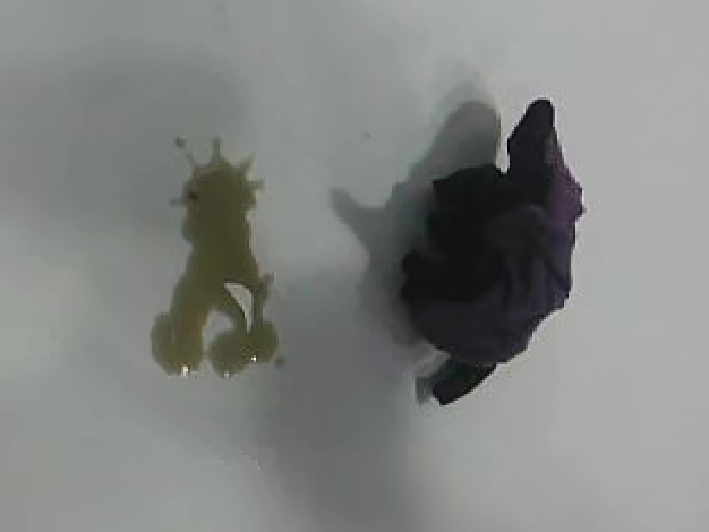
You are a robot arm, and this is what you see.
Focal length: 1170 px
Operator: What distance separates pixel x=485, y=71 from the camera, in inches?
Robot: 16.4
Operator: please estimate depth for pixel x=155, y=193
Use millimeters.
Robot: 344
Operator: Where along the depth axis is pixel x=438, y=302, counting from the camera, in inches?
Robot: 14.9
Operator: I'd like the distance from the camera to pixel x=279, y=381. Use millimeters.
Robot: 367
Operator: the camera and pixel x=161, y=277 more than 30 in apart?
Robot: no
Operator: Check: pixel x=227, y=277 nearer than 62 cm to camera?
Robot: yes
